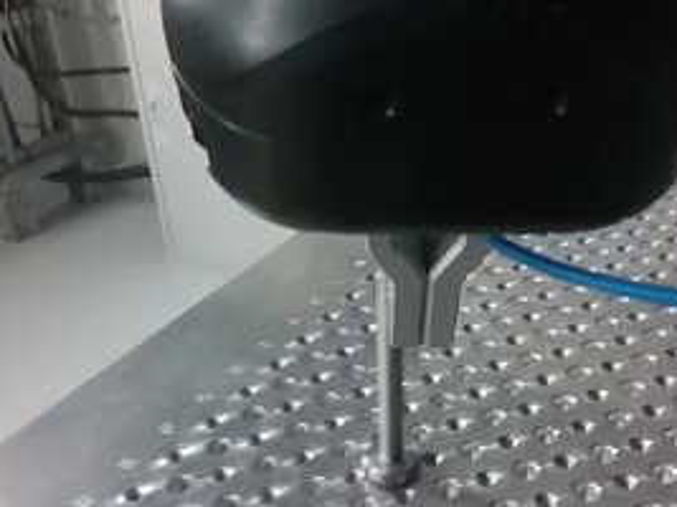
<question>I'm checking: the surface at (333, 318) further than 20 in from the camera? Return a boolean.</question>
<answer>false</answer>
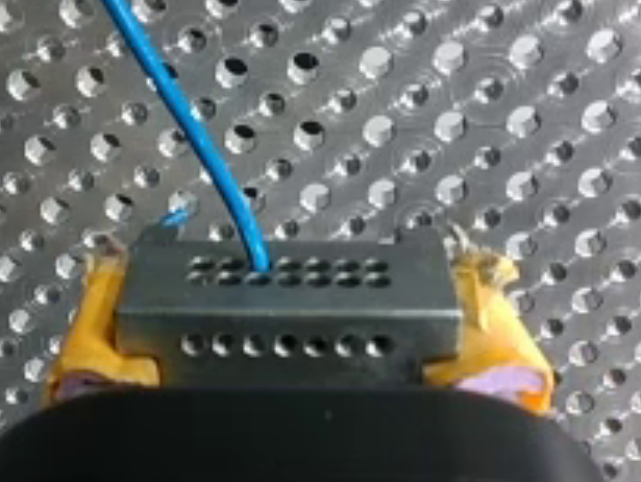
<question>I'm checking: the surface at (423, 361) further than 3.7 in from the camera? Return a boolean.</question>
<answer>true</answer>
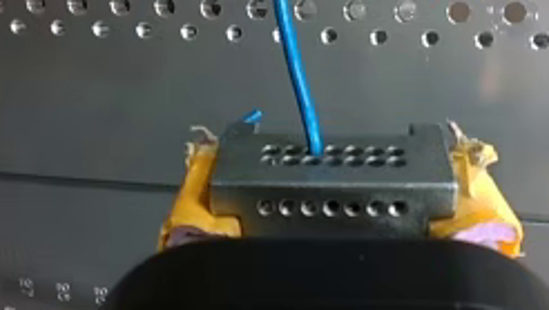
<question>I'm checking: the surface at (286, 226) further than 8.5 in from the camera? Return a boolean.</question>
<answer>false</answer>
